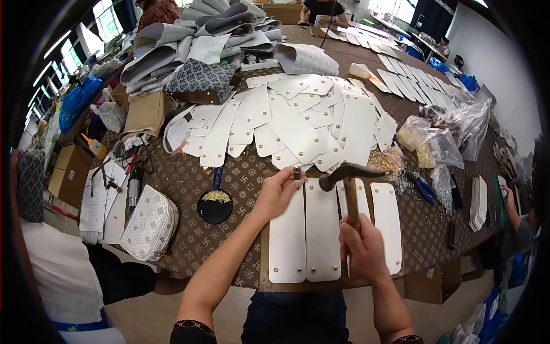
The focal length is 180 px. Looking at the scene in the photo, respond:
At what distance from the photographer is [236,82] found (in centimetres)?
70.4

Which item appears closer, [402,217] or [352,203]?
[352,203]

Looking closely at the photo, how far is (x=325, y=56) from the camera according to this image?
668mm

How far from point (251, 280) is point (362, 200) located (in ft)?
1.174

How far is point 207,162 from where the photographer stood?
503mm

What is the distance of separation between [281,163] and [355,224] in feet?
0.868

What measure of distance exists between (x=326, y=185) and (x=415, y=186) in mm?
410

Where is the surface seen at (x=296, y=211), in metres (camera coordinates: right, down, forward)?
(0.045, 0.088, 0.437)

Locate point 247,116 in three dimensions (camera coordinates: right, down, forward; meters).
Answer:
(-0.100, -0.190, 0.527)

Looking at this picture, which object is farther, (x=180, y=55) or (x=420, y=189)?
(x=180, y=55)

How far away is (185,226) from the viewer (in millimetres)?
423

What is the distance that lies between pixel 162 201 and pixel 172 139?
0.922ft

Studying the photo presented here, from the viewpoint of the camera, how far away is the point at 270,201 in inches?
14.91

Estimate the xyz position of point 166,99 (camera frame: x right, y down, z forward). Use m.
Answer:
(-0.450, -0.309, 0.547)

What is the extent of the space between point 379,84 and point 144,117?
1111mm

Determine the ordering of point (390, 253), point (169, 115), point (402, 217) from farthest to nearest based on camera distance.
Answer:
point (169, 115)
point (402, 217)
point (390, 253)

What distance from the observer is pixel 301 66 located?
0.633 meters

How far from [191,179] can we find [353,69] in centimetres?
87.5

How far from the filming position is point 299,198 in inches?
17.78

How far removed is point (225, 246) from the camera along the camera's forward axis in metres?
0.339

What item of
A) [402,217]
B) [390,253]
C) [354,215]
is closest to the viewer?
[354,215]

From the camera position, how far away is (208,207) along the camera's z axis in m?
0.448

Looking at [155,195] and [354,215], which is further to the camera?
[155,195]
